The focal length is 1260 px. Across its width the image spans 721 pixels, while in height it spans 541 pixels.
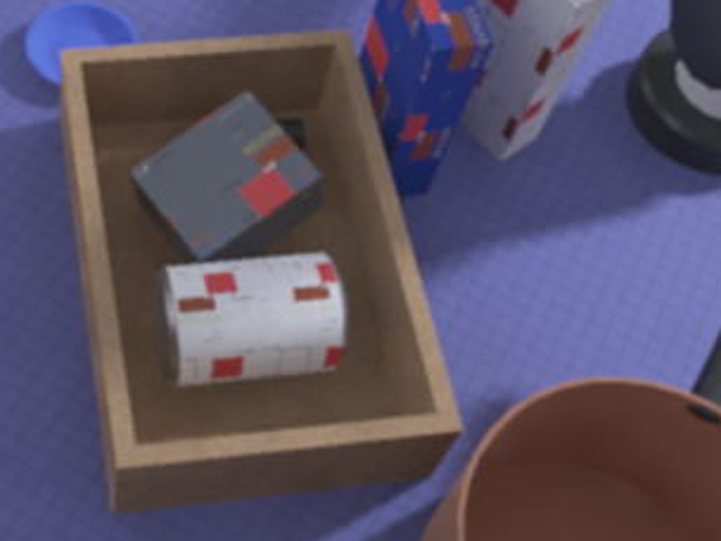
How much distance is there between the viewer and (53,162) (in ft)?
2.85

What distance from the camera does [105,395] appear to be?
71.8cm

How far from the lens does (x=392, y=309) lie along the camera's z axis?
80.9 centimetres

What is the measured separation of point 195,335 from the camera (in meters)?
0.74

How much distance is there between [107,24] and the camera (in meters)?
0.93

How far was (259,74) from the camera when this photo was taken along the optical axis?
34.74 inches

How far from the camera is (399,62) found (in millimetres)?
828

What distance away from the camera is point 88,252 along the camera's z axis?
75.2cm

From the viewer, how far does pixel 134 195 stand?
0.86 m
